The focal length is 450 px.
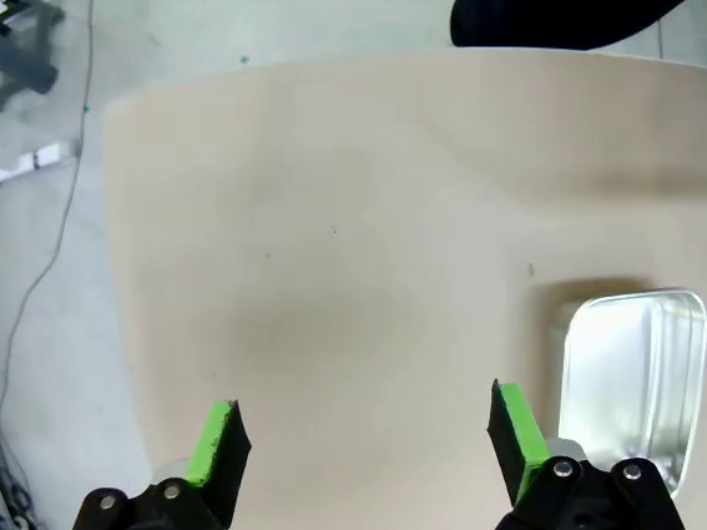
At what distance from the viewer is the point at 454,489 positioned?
328 mm

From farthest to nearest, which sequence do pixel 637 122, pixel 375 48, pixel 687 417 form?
1. pixel 375 48
2. pixel 637 122
3. pixel 687 417

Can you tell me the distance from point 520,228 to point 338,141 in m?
0.146

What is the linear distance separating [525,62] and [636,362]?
25.6cm

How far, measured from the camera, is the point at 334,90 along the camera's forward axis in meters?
0.311

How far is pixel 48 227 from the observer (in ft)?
4.023

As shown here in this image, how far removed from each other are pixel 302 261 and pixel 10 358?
153.5cm

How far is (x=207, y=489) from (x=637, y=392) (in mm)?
357

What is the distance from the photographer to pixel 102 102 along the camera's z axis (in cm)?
120.6

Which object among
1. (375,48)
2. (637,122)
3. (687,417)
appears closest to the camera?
(687,417)

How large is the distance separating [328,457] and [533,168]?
267mm

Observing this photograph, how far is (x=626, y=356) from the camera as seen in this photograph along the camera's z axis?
12.50 inches

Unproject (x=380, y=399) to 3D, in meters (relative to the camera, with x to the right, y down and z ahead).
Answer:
(0.020, 0.099, 0.325)

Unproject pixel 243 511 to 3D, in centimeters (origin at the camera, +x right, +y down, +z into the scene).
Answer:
(-9.2, 20.6, 33.3)

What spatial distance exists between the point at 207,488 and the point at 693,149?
42.2 centimetres

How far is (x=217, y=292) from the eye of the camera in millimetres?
323

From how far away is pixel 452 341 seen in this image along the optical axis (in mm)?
321

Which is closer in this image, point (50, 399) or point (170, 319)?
point (170, 319)

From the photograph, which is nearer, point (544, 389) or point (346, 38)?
point (544, 389)

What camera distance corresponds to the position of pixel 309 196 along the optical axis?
31.7 cm

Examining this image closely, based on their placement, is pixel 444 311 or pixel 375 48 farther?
pixel 375 48

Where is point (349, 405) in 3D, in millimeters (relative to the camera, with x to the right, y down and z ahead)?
(-3, 104, 325)

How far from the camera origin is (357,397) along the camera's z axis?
12.79 inches
